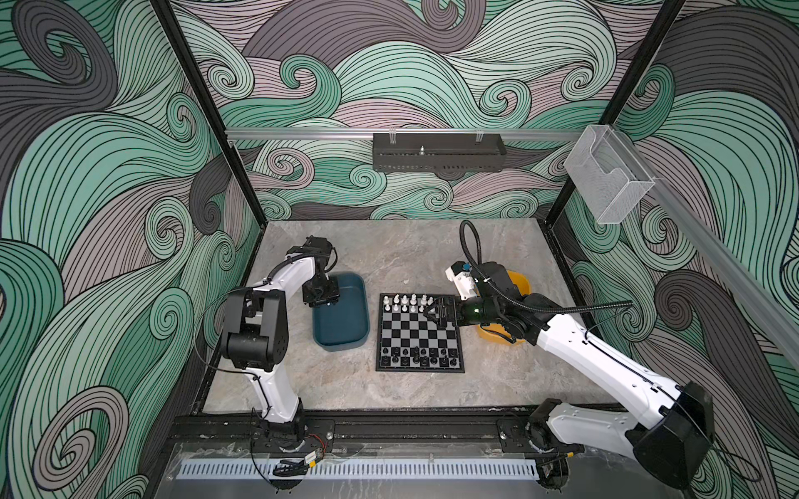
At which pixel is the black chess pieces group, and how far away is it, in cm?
(414, 356), 85.0 cm
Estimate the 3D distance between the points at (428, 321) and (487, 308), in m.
0.339
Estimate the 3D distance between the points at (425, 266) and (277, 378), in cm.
65.9
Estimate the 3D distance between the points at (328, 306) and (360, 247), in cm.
27.4
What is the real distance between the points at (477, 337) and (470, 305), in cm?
31.9
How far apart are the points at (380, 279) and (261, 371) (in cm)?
58.0
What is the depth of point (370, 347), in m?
0.903
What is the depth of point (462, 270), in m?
0.703
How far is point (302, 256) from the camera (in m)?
0.660
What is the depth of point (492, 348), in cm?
90.3
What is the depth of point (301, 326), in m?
0.944
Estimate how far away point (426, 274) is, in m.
1.088
